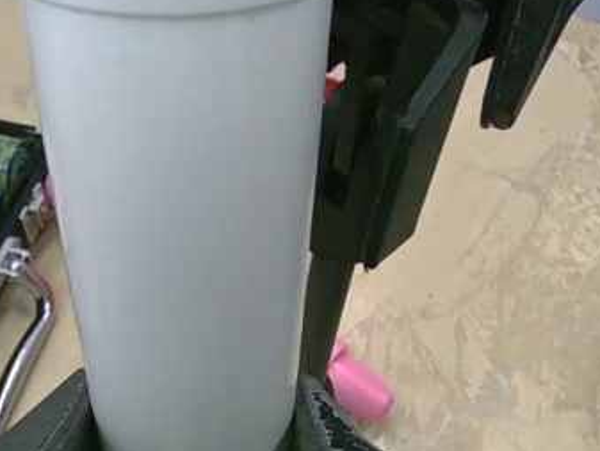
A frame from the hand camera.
Say which is nearer to the lens: the spot at (520,145) or the spot at (52,154).

spot at (52,154)

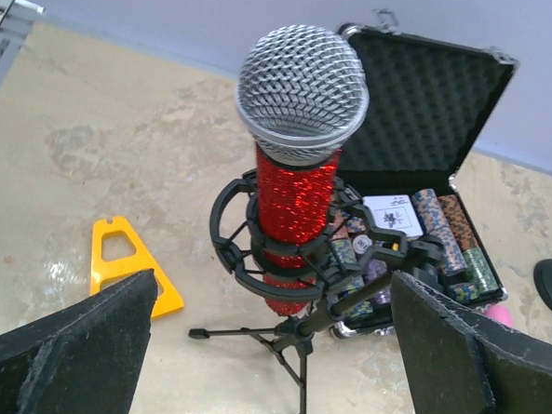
Say which is nearer to the lens: the spot at (316,55) or the spot at (548,143).

spot at (316,55)

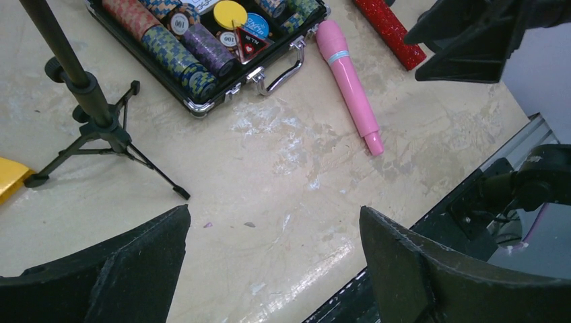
Say which is nearer to the lens: the spot at (95,309) or the spot at (553,166).

spot at (95,309)

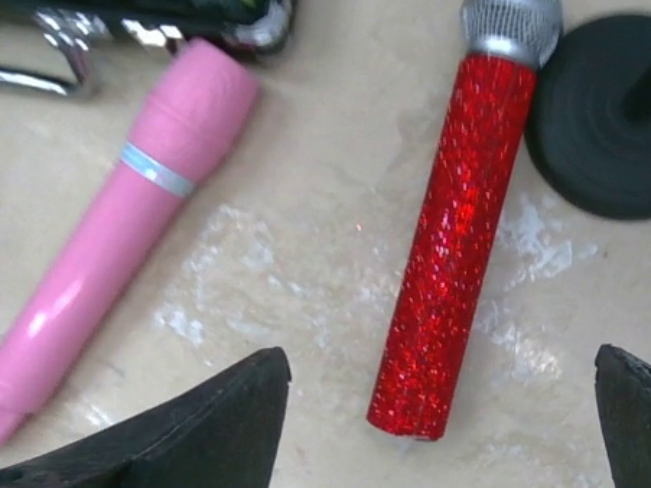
Say which is nearer to the lens: the spot at (409,425) or the spot at (78,184).

spot at (409,425)

